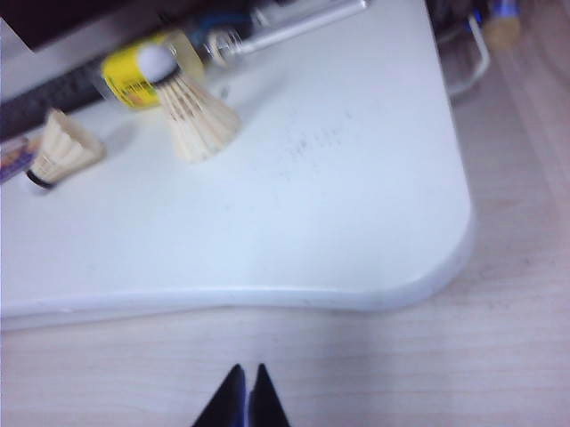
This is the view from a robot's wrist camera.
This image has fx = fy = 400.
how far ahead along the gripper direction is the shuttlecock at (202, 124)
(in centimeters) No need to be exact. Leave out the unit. 24
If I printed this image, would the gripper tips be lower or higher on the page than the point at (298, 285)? lower
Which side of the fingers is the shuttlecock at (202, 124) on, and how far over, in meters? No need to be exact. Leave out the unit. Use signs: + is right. -0.06
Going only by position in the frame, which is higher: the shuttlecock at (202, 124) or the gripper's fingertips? the shuttlecock at (202, 124)
